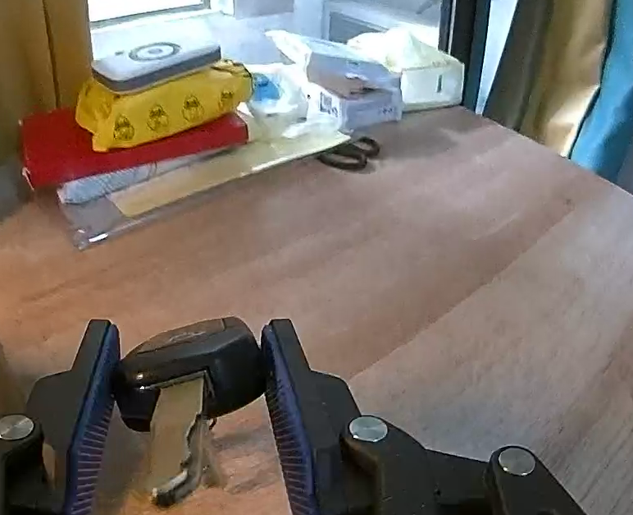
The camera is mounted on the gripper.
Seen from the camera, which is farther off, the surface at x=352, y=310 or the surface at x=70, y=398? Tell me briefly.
That would be the surface at x=352, y=310.

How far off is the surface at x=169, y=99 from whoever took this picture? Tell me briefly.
Estimated at 35.3 centimeters.

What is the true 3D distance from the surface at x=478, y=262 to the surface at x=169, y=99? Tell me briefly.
That's roughly 25.1 centimeters.

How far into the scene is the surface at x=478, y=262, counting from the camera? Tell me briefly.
33.1 centimeters from the camera.

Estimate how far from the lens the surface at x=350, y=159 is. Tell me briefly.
I'd say 42.5 centimeters.

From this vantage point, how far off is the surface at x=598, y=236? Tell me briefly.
Approximately 36.1 centimeters.

